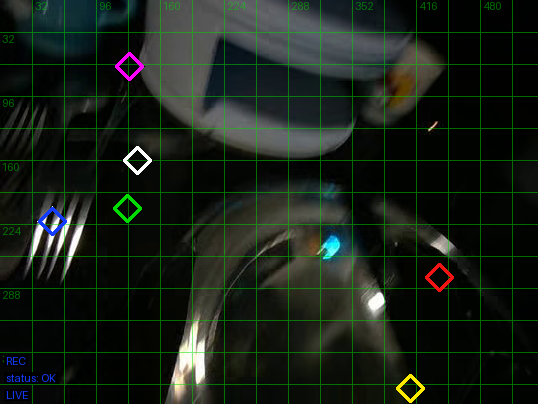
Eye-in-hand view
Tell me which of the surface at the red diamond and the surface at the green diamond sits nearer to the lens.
the surface at the red diamond

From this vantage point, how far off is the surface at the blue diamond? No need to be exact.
approx. 20 centimetres

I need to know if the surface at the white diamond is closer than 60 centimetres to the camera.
yes

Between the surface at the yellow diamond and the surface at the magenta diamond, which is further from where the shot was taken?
the surface at the magenta diamond

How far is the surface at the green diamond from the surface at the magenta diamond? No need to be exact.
approx. 18 centimetres

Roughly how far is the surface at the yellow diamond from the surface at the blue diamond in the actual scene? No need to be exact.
approx. 20 centimetres

